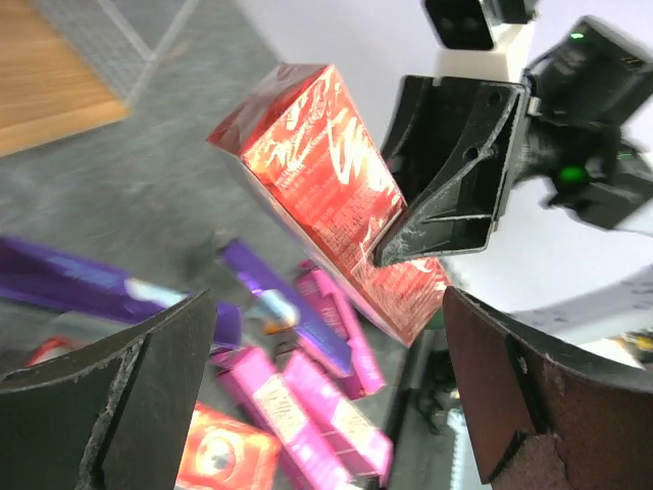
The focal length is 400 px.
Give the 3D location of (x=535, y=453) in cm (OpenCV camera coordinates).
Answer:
(4.1, 4.2, 8.1)

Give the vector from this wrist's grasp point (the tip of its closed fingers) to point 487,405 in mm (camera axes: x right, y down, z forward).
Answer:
(43, 24, -44)

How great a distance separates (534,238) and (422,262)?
2.110 ft

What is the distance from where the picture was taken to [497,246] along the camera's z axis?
0.834 meters

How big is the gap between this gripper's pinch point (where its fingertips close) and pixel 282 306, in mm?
265

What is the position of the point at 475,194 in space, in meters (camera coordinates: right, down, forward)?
(0.090, -0.033, 0.250)

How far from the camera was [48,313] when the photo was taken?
296 millimetres

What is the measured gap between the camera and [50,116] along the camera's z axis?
1.161ft

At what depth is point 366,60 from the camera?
0.747 meters

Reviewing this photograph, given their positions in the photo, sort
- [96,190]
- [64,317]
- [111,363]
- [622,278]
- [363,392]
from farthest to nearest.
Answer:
[622,278] → [363,392] → [96,190] → [64,317] → [111,363]

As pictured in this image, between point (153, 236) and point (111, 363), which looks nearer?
point (111, 363)

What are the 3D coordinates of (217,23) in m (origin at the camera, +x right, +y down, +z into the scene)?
(-0.192, -0.373, 0.664)

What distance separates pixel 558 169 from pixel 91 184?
0.410 metres

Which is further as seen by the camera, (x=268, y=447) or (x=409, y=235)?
(x=268, y=447)

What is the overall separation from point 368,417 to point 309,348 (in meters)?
0.146

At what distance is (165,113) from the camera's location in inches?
18.98

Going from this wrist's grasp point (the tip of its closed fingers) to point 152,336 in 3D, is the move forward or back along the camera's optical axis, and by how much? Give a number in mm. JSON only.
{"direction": "back", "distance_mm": 51}

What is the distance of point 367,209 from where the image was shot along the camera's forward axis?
211 mm

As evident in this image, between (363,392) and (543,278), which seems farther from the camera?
(543,278)

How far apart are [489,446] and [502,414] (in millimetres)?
15

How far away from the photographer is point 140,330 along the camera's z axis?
10.1cm

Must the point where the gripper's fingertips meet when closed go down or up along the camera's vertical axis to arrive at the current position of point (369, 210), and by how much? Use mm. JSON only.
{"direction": "up", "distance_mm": 37}

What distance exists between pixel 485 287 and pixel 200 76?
70.2 cm

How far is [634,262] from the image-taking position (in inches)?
29.69

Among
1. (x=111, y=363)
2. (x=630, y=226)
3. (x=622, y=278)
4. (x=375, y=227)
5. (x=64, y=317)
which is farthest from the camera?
(x=622, y=278)

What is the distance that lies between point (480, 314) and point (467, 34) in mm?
201

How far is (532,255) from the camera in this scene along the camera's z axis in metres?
0.816
